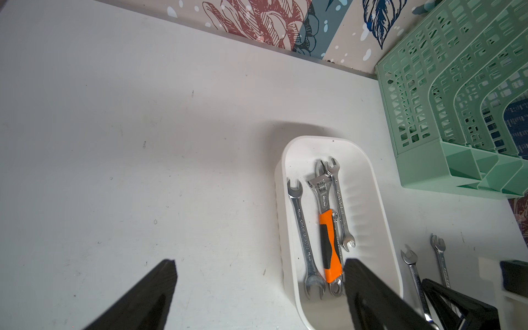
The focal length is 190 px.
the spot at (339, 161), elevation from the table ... 1.8 centimetres.
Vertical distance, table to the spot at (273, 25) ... 2.0 centimetres.
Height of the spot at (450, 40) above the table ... 15.2 centimetres.
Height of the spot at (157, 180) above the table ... 0.0 centimetres.
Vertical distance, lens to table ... 30.2 centimetres.
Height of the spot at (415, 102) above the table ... 6.9 centimetres.
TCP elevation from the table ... 19.9 centimetres.
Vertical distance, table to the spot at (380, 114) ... 0.0 centimetres.
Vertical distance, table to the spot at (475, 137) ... 7.2 centimetres.
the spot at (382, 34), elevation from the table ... 7.1 centimetres.
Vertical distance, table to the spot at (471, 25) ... 18.1 centimetres.
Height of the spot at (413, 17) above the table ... 11.6 centimetres.
